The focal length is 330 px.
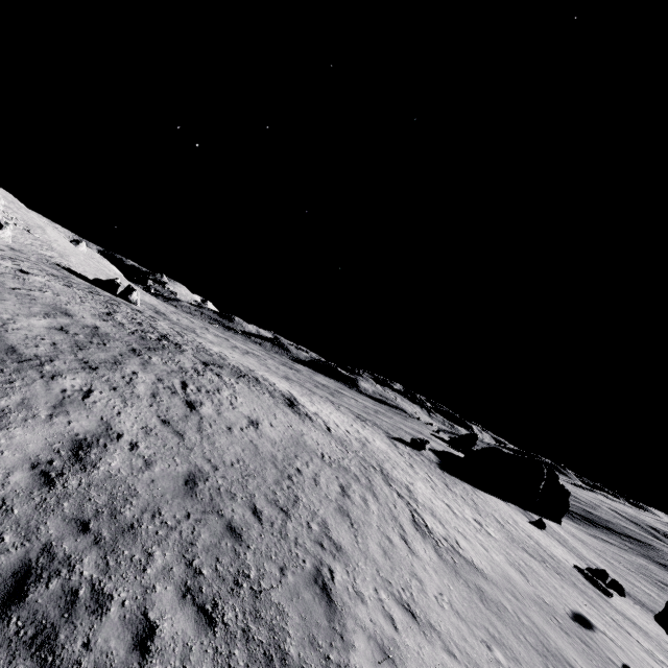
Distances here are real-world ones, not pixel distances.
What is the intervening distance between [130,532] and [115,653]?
2.15m

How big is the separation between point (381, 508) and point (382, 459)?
363 inches

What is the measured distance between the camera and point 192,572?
6418 mm

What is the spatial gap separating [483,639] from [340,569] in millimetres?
5498

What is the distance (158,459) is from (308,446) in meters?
8.57

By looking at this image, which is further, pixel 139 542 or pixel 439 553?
pixel 439 553

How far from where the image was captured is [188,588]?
608 cm

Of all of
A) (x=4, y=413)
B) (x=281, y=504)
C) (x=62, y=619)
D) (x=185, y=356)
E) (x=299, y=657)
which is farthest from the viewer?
(x=185, y=356)

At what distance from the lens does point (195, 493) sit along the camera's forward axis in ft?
27.9

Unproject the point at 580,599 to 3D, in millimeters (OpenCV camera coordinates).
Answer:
(15601, 16789, 21109)

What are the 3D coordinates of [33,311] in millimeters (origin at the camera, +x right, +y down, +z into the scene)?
(-12704, -950, 14141)

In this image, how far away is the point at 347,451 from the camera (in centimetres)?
1984

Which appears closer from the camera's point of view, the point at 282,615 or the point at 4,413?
the point at 282,615

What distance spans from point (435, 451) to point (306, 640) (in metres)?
44.8

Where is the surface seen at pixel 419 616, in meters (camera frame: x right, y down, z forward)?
(2.30, 7.63, 9.02)

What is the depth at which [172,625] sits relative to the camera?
17.6 feet

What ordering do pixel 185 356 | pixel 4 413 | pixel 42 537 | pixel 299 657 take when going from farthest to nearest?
pixel 185 356 > pixel 4 413 > pixel 299 657 > pixel 42 537

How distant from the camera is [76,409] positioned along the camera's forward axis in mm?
8969

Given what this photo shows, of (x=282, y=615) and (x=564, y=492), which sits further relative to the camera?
(x=564, y=492)

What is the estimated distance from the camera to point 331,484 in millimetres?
13664

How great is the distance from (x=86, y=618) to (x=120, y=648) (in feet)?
2.23

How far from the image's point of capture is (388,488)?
17594 millimetres

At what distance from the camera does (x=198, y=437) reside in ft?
36.6
